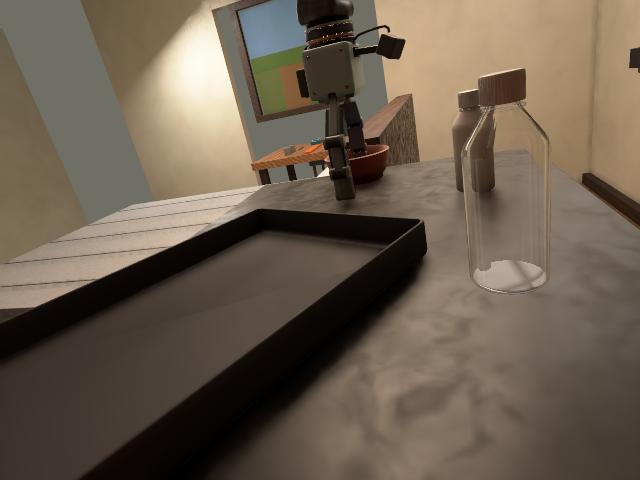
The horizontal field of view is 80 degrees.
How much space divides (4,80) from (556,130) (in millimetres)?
6037

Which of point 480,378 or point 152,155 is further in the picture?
point 152,155

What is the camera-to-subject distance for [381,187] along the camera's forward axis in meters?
0.55

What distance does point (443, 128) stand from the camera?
3489 millimetres

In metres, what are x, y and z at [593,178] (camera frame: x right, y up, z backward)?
(2.268, 0.510, -3.174)

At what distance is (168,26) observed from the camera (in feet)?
12.34

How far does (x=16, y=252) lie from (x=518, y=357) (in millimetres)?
5720

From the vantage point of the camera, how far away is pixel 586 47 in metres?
3.00

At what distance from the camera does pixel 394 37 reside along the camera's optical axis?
45.0 centimetres

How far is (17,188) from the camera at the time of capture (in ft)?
15.17

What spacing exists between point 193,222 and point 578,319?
2.36 metres

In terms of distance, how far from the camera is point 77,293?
12.76 inches

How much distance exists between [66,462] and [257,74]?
3.96 m

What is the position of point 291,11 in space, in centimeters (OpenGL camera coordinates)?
(-25.5, 204.4, -342.4)

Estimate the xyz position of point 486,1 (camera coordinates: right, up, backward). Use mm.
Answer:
(1323, 1895, -3042)

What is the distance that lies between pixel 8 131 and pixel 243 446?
5.92m

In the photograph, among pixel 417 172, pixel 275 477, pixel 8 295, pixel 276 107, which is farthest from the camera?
pixel 276 107

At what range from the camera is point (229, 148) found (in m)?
4.11

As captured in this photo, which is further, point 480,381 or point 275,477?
point 480,381

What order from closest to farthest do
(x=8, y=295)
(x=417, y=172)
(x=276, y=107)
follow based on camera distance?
(x=417, y=172) < (x=8, y=295) < (x=276, y=107)

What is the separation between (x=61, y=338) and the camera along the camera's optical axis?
0.30m

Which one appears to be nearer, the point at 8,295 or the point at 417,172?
the point at 417,172

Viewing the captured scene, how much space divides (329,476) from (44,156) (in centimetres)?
612.6
